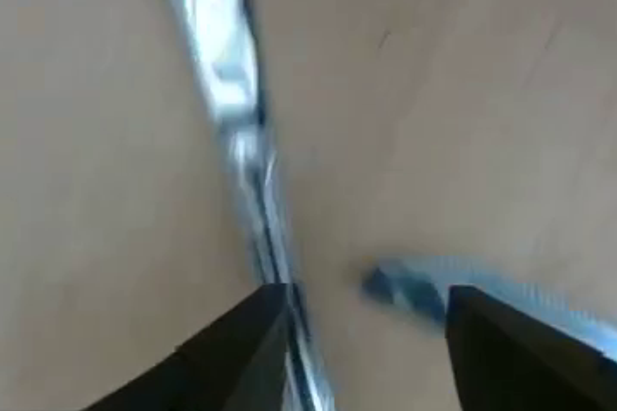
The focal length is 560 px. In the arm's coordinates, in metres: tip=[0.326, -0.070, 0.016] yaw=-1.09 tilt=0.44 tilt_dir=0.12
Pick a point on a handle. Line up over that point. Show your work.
Handle: at (226, 69)
Where the gripper would land: (324, 299)
Gap right in the picture ≈ -0.023 m
Gap up in the picture ≈ 0.053 m
Picture right, in the arm's axes = (cos(yaw), sin(yaw)) = (cos(-1.09), sin(-1.09)) = (0.462, -0.887)
Picture up, in the arm's axes = (-sin(yaw), cos(yaw)) = (0.887, 0.462)
Move = gap right × picture right + gap up × picture up = -0.023 × (0.462, -0.887) + 0.053 × (0.887, 0.462) = (0.036, 0.045) m
Goal = tip + move = (0.326, -0.070) + (0.036, 0.045) = (0.362, -0.025) m
Distance to move = √(0.036² + 0.045²) = 0.058 m
Lined up already (within 0.02 m)? 0.058 ≥ 0.02, so no
